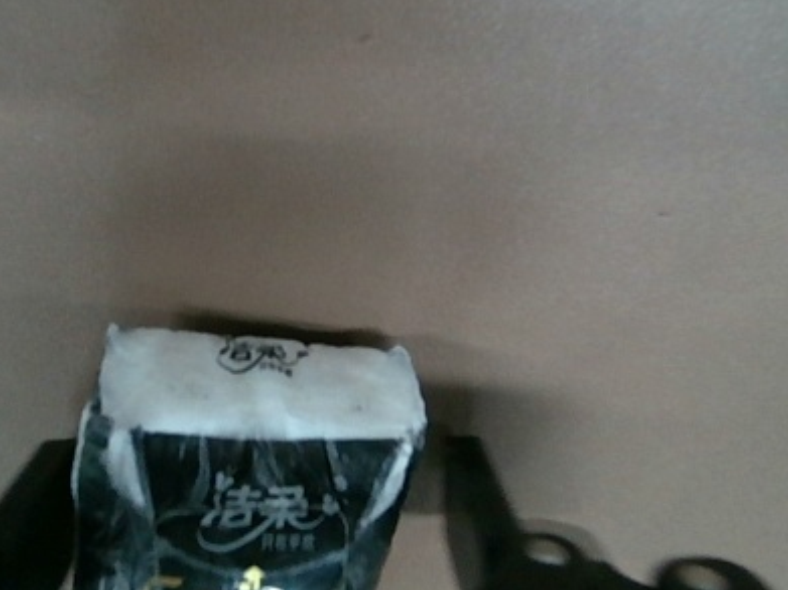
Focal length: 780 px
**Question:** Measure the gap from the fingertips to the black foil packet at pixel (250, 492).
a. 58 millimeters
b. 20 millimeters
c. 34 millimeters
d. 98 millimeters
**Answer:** a.

